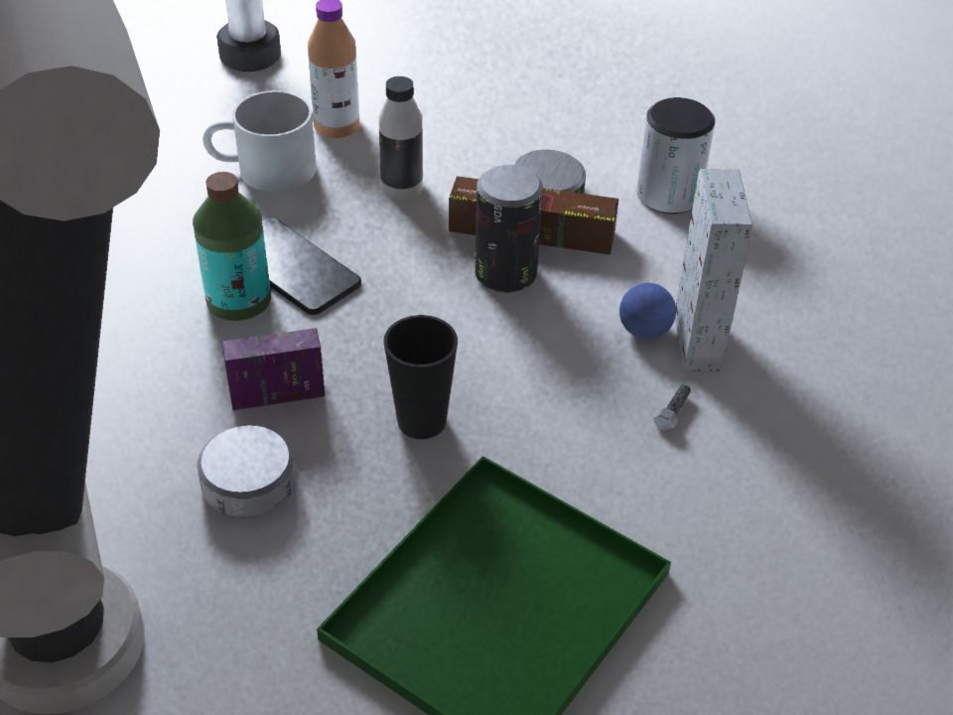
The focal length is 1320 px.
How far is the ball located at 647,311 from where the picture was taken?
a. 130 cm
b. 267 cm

a

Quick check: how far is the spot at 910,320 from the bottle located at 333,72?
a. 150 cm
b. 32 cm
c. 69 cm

c

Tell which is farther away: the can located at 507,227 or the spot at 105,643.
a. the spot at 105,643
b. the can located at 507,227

b

